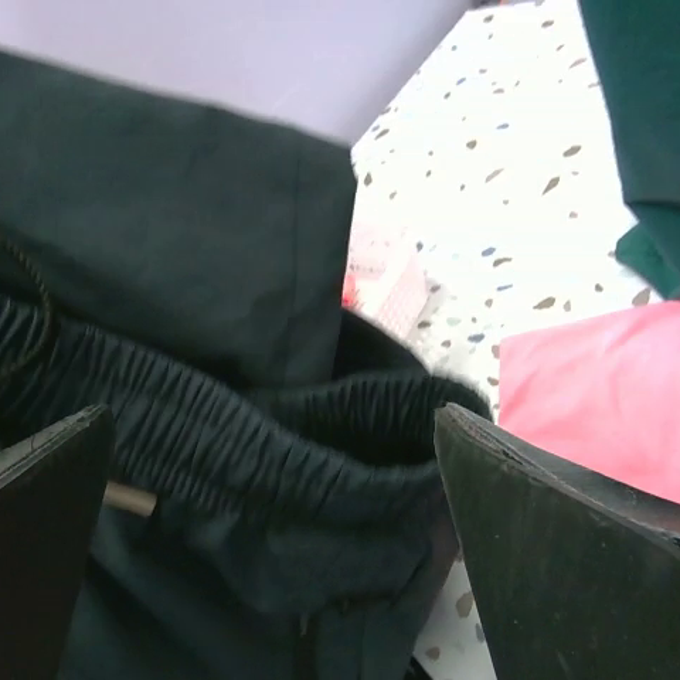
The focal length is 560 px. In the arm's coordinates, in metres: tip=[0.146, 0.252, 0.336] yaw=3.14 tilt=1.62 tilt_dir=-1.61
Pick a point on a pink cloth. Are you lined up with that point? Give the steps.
Pink cloth: pixel (612, 393)
Where the gripper would land, going straight down: (592, 660)
Gap right in the picture: about 0.077 m
Gap up in the picture: about 0.163 m
Picture right, in the arm's axes = (cos(yaw), sin(yaw)) = (cos(3.14), sin(3.14)) = (-1.000, 0.002)
Picture up, in the arm's axes = (-sin(yaw), cos(yaw)) = (-0.002, -1.000)
Move = gap right * picture right + gap up * picture up = 0.077 * (-1.000, 0.002) + 0.163 * (-0.002, -1.000) = (-0.077, -0.163) m
Target = tip + move = (0.146, 0.252) + (-0.077, -0.163) = (0.069, 0.089) m
Distance to move = sqrt((-0.077)^2 + (-0.163)^2) = 0.180 m
Lined up (within 0.02 m)? 0.180 >= 0.02, so no
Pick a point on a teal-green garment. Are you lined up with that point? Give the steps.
Teal-green garment: pixel (653, 46)
Where the gripper would land, going straight down: (592, 660)
Gap right in the picture: about 0.161 m
Gap up in the picture: about 0.193 m
Picture right, in the arm's axes = (cos(yaw), sin(yaw)) = (cos(3.14), sin(3.14)) = (-1.000, 0.002)
Picture up, in the arm's axes = (-sin(yaw), cos(yaw)) = (-0.002, -1.000)
Move = gap right * picture right + gap up * picture up = 0.161 * (-1.000, 0.002) + 0.193 * (-0.002, -1.000) = (-0.161, -0.193) m
Target = tip + move = (0.146, 0.252) + (-0.161, -0.193) = (-0.015, 0.059) m
Distance to move = sqrt((-0.161)^2 + (-0.193)^2) = 0.251 m
Lined up (within 0.02 m)? 0.251 >= 0.02, so no
